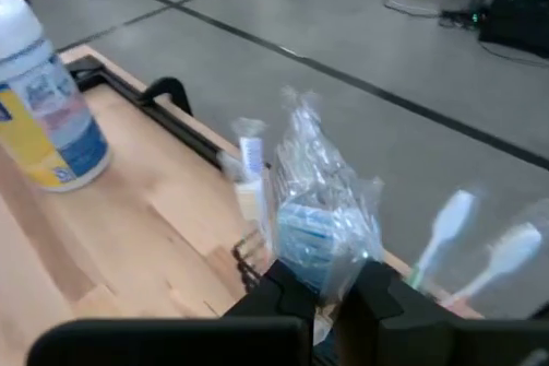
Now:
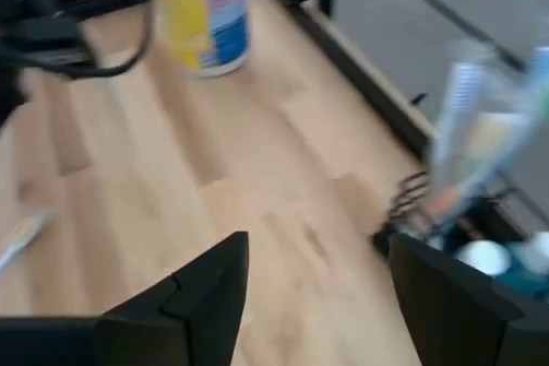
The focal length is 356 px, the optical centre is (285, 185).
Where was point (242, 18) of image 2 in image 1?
[90, 128]
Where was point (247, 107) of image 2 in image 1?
[113, 210]
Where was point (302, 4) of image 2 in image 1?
[155, 101]
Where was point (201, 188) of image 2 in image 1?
[73, 304]
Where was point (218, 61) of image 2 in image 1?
[77, 173]
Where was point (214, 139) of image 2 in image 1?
[83, 250]
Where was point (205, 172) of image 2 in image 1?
[77, 286]
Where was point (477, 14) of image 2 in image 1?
[343, 65]
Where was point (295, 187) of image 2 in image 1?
[169, 274]
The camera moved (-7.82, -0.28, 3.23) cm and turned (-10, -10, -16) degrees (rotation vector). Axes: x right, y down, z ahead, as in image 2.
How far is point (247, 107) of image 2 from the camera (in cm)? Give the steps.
Match in image 1: (113, 210)
Lens distortion: small
With the camera's turn undone = (113, 210) rotated by (10, 10, 16) degrees = (190, 111)
Disparity in x = 190 - 247 = -57 px
Pixels from centre = 190 - 285 = -95 px
Depth = (focal length * move right - pixels from centre * move ahead) / disparity = (356 * (-7.82) - (-95) * 3.23) / (-57) = (-2783.92 - (-306.85)) / (-57) = -2477.07 / (-57) = 43.5 cm
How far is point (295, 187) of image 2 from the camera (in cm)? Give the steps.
Match in image 1: (169, 274)
Lens distortion: small
With the camera's turn undone = (169, 274) rotated by (10, 10, 16) degrees = (225, 184)
Disparity in x = 225 - 295 = -70 px
Pixels from centre = 225 - 285 = -60 px
Depth = (focal length * move right - pixels from centre * move ahead) / disparity = (356 * (-7.82) - (-60) * 3.23) / (-70) = (-2783.92 - (-193.8)) / (-70) = -2590.12 / (-70) = 37.0 cm
